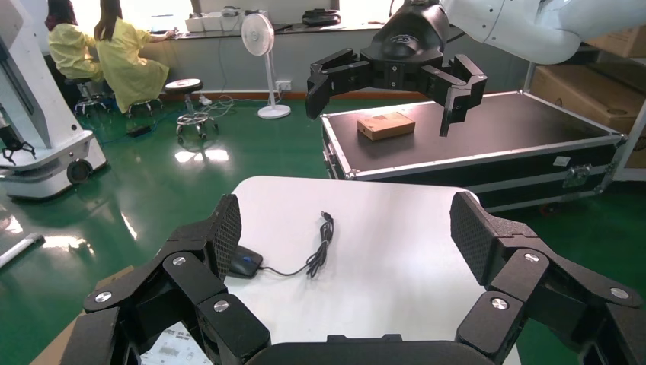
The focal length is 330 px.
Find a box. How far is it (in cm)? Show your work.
Location: (380, 127)
Endpoints: (359, 131), (412, 121)
Span in the image = √((412 - 359)² + (131 - 121)²) = 54 px
Actual span ≈ 26.2 cm
Distance from the camera = focal length × actual span / span in the image = 330 × 26.2 / 54 = 160.1 cm
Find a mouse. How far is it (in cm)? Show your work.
Location: (247, 258)
Endpoints: (241, 278), (250, 249)
Span in the image = √((250 - 241)² + (278 - 249)²) = 30 px
Actual span ≈ 5.5 cm
Distance from the camera = focal length × actual span / span in the image = 330 × 5.5 / 30 = 60.5 cm
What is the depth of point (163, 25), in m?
3.559
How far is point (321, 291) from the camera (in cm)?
55.0
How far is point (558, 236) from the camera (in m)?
1.671
